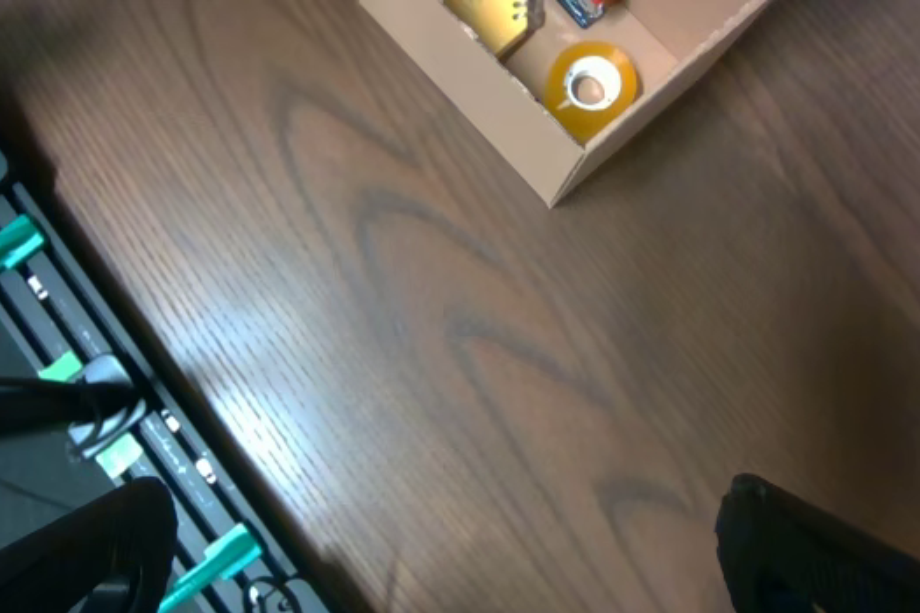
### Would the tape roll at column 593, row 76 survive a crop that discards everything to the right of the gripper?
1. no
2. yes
1

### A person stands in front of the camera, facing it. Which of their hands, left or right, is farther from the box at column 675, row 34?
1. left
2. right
2

